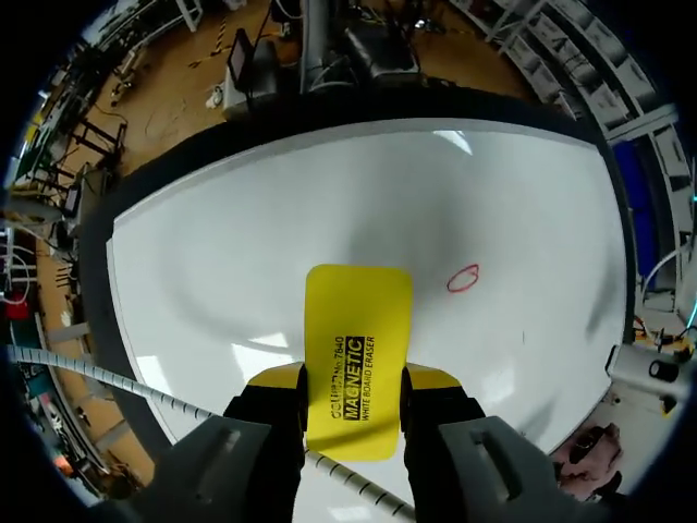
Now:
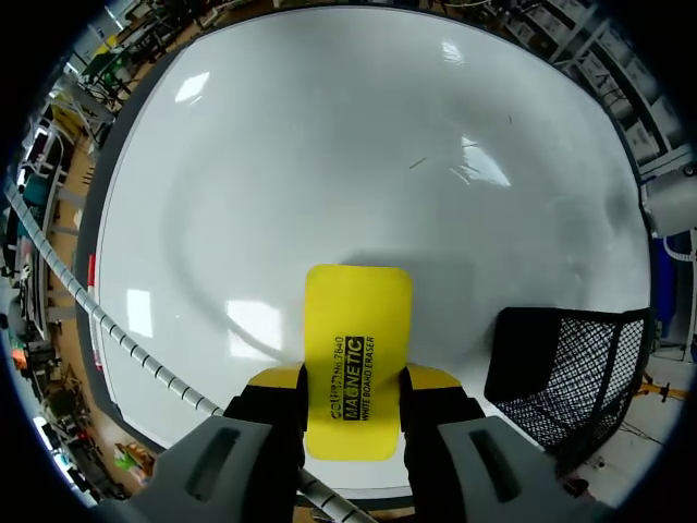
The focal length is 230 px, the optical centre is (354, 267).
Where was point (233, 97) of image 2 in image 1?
hidden
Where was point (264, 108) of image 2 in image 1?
hidden
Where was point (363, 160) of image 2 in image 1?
hidden
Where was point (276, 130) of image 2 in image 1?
hidden
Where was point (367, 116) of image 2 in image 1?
hidden
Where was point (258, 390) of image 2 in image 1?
on the gripper
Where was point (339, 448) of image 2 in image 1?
moved
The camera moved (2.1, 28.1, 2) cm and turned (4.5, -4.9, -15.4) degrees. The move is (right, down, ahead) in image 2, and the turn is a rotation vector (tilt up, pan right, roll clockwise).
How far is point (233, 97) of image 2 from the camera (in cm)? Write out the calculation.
Match in image 1: hidden, so can't triangulate
Depth ≈ 15.1 cm
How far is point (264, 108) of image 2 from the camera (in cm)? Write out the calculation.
Match in image 1: hidden, so can't triangulate
Depth ≈ 14.9 cm
